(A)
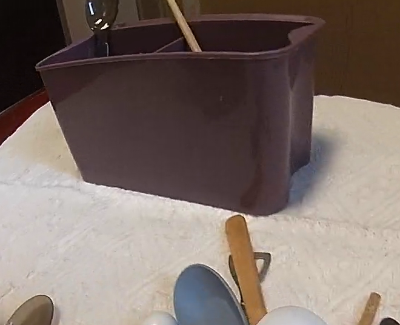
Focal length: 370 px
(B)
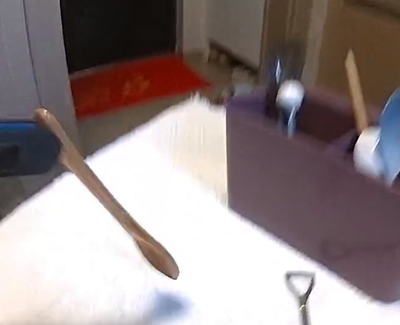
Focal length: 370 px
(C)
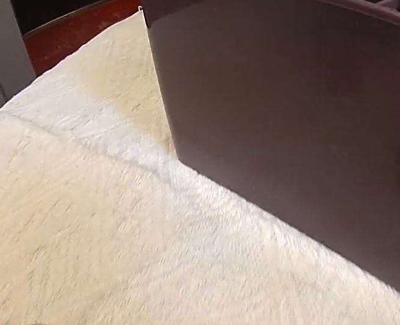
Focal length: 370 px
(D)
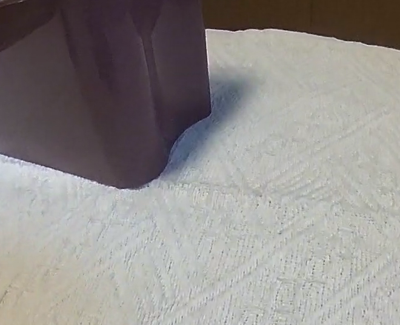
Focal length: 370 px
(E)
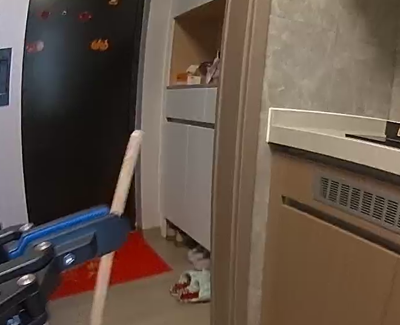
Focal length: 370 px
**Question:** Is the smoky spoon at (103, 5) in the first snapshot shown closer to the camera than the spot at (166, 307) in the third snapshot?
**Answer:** No

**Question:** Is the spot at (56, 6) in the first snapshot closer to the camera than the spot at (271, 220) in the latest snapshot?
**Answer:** No

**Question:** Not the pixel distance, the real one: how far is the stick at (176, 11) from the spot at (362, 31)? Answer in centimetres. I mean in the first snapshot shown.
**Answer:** Around 57.1 cm

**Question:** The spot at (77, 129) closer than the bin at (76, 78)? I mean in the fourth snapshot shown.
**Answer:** No

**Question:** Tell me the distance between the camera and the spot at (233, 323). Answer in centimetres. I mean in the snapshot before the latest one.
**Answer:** Around 12.6 cm

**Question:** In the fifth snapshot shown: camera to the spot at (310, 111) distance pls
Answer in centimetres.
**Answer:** Around 120.4 cm

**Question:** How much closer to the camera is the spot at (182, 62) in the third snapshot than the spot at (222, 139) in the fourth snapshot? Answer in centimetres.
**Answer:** 5.3 cm

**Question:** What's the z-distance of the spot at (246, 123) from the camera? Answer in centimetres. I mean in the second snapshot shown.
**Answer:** Around 28.4 cm

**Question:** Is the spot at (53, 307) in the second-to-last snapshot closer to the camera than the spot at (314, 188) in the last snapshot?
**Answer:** Yes

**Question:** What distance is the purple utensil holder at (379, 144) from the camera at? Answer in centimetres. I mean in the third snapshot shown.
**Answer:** Around 10.0 cm

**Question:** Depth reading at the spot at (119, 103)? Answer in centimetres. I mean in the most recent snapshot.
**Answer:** Around 243.7 cm

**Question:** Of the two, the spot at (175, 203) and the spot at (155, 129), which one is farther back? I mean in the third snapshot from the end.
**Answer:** The spot at (155, 129)

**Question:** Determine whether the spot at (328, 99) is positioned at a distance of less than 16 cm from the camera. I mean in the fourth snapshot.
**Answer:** No

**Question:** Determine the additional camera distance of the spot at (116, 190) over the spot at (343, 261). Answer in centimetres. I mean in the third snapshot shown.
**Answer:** Around 5.0 cm

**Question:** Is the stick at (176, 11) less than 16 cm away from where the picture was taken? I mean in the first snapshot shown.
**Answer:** No

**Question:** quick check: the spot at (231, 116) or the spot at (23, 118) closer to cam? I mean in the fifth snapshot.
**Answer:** The spot at (231, 116)

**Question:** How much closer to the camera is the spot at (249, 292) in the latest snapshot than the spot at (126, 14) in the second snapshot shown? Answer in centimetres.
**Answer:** 104.8 cm

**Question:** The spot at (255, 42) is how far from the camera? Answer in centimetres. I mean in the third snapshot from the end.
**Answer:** Around 11.3 cm

